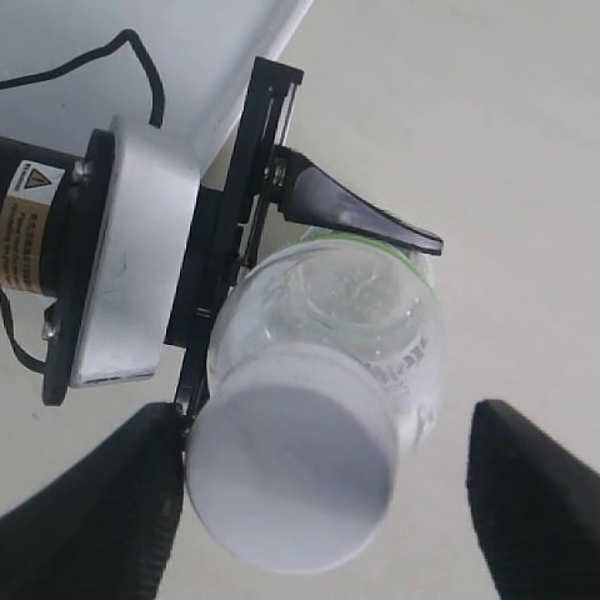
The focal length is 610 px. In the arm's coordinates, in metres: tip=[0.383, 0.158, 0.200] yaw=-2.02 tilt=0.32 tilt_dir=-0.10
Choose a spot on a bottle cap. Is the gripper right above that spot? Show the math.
Bottle cap: pixel (293, 480)
Spot straight below the gripper: (328, 448)
Offset right in the image ≈ -0.005 m
Offset up in the image ≈ -0.003 m
Image right, in the arm's axes = (cos(yaw), sin(yaw)) = (cos(-2.02), sin(-2.02)) = (-0.434, -0.901)
Image up, in the arm's axes = (-sin(yaw), cos(yaw)) = (0.901, -0.434)
Move = offset right × image right + offset up × image up = -0.005 × (-0.434, -0.901) + (-0.003) × (0.901, -0.434) = (-0.001, 0.006) m
Goal = tip + move = (0.383, 0.158) + (-0.001, 0.006) = (0.382, 0.164) m
Length of the move = √((-0.001)² + 0.006²) = 0.006 m
Lined up (within 0.02 m)? 0.006 < 0.02, so yes
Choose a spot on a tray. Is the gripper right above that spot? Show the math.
Tray: pixel (173, 38)
Spot straight below the gripper: (328, 448)
Offset right in the image ≈ -0.110 m
Offset up in the image ≈ 0.152 m
Image right, in the arm's axes = (cos(yaw), sin(yaw)) = (cos(-2.02), sin(-2.02)) = (-0.434, -0.901)
Image up, in the arm's axes = (-sin(yaw), cos(yaw)) = (0.901, -0.434)
Move = offset right × image right + offset up × image up = -0.110 × (-0.434, -0.901) + 0.152 × (0.901, -0.434) = (0.185, 0.033) m
Goal = tip + move = (0.383, 0.158) + (0.185, 0.033) = (0.568, 0.191) m
Length of the move = √(0.185² + 0.033²) = 0.188 m
Lined up (within 0.02 m)? 0.188 ≥ 0.02, so no
